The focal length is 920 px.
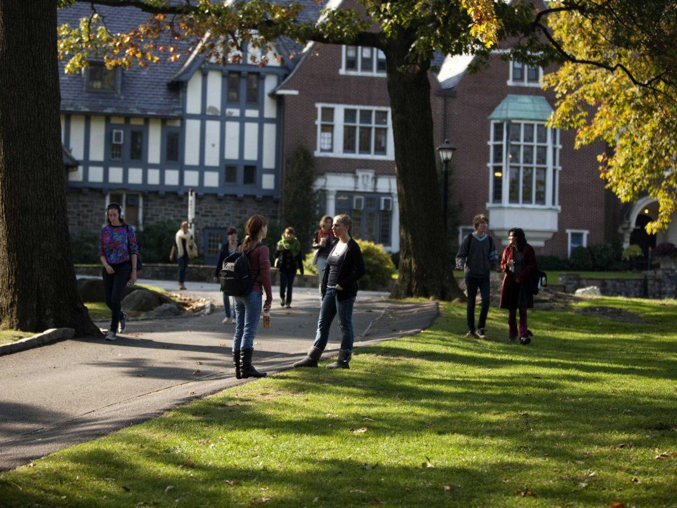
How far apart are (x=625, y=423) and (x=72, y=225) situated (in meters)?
32.2

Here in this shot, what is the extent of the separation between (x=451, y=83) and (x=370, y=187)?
18.6 ft

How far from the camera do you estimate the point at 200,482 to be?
5.66 metres

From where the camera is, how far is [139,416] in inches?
294

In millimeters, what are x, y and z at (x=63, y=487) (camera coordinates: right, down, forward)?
(-1618, 1377, 5421)

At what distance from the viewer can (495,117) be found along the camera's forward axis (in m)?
37.8

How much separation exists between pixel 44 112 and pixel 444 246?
10062 millimetres

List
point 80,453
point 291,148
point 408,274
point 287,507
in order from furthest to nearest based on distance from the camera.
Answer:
point 291,148 > point 408,274 > point 80,453 > point 287,507

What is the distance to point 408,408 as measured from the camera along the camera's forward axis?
26.6ft

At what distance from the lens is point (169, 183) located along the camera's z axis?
37.4m

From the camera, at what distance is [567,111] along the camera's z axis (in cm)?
2255

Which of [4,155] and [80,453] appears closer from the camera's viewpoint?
[80,453]

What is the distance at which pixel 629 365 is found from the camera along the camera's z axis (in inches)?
462

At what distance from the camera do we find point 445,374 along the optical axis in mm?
10207

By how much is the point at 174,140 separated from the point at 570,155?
54.6 feet

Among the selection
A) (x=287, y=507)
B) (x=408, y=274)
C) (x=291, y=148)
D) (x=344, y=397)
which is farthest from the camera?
(x=291, y=148)

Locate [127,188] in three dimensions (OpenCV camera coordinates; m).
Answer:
(-8.46, -2.61, 37.01)

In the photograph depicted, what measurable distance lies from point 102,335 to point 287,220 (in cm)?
2328

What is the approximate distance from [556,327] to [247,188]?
22081 mm

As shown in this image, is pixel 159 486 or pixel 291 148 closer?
pixel 159 486

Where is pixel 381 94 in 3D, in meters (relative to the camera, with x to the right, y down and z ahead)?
(1.73, -6.48, 37.57)

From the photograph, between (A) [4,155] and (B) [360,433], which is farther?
(A) [4,155]

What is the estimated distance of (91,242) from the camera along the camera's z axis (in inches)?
1393
